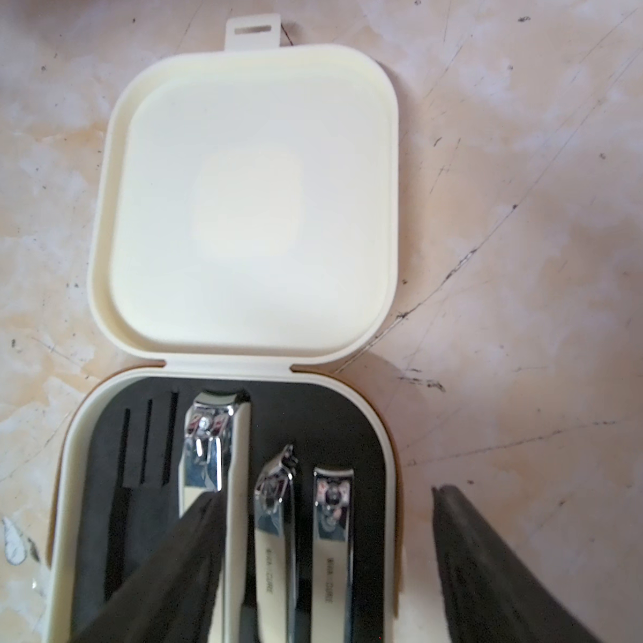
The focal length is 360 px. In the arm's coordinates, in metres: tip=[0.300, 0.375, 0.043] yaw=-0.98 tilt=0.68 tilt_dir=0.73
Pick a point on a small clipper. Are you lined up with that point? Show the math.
Small clipper: at (333, 501)
Spot straight below the gripper: (328, 509)
Gap right in the picture ~ 0.001 m
Gap up in the picture ~ 0.002 m
Picture right, in the arm's axes = (cos(yaw), sin(yaw)) = (cos(-0.98), sin(-0.98)) = (0.557, -0.830)
Picture up, in the arm's axes = (-sin(yaw), cos(yaw)) = (0.830, 0.557)
Move = gap right * picture right + gap up * picture up = 0.001 * (0.557, -0.830) + 0.002 * (0.830, 0.557) = (0.002, 0.000) m
New position = tip + move = (0.300, 0.375) + (0.002, 0.000) = (0.302, 0.375) m
Distance to move = sqrt(0.002**2 + 0.000**2) = 0.002 m
Lined up (within 0.02 m)? 0.002 < 0.02, so yes
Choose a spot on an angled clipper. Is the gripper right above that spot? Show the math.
Angled clipper: at (273, 501)
Spot straight below the gripper: (328, 509)
Gap right in the picture ~ -0.017 m
Gap up in the picture ~ 0.002 m
Picture right, in the arm's axes = (cos(yaw), sin(yaw)) = (cos(-0.98), sin(-0.98)) = (0.557, -0.830)
Picture up, in the arm's axes = (-sin(yaw), cos(yaw)) = (0.830, 0.557)
Move = gap right * picture right + gap up * picture up = -0.017 * (0.557, -0.830) + 0.002 * (0.830, 0.557) = (-0.008, 0.015) m
New position = tip + move = (0.300, 0.375) + (-0.008, 0.015) = (0.292, 0.390) m
Distance to move = sqrt((-0.008)**2 + 0.015**2) = 0.017 m
Lined up (within 0.02 m)? 0.017 < 0.02, so yes
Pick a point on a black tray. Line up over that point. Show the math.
Black tray: at (334, 412)
Spot straight below the gripper: (328, 509)
Gap right in the picture ~ 0.002 m
Gap up in the picture ~ 0.026 m
Picture right, in the arm's axes = (cos(yaw), sin(yaw)) = (cos(-0.98), sin(-0.98)) = (0.557, -0.830)
Picture up, in the arm's axes = (-sin(yaw), cos(yaw)) = (0.830, 0.557)
Move = gap right * picture right + gap up * picture up = 0.002 * (0.557, -0.830) + 0.026 * (0.830, 0.557) = (0.023, 0.013) m
New position = tip + move = (0.300, 0.375) + (0.023, 0.013) = (0.323, 0.388) m
Distance to move = sqrt(0.023**2 + 0.013**2) = 0.026 m
Lined up before the move (within 0.02 m)? 0.026 >= 0.02, so no
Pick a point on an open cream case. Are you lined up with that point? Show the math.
Open cream case: at (72, 474)
Spot straight below the gripper: (328, 509)
Gap right in the picture ~ -0.085 m
Gap up in the picture ~ 0.006 m
Picture right, in the arm's axes = (cos(yaw), sin(yaw)) = (cos(-0.98), sin(-0.98)) = (0.557, -0.830)
Picture up, in the arm's axes = (-sin(yaw), cos(yaw)) = (0.830, 0.557)
Move = gap right * picture right + gap up * picture up = -0.085 * (0.557, -0.830) + 0.006 * (0.830, 0.557) = (-0.042, 0.074) m
New position = tip + move = (0.300, 0.375) + (-0.042, 0.074) = (0.258, 0.449) m
Distance to move = sqrt((-0.042)**2 + 0.074**2) = 0.085 m
Lined up (within 0.02 m)? 0.085 >= 0.02, so no
